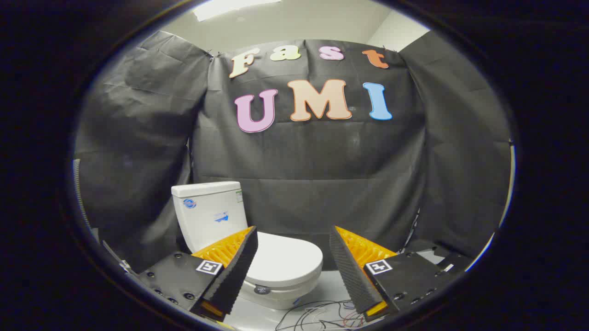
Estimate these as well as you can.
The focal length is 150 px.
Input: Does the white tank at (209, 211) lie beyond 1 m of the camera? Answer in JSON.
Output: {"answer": false}
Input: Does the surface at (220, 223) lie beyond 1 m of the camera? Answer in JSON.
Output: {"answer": false}
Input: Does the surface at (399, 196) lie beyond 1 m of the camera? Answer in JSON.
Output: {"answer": false}
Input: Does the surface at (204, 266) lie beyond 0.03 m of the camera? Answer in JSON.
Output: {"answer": true}
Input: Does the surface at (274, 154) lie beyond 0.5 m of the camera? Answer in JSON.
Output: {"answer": true}
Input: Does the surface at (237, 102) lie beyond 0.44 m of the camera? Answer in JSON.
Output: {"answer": true}
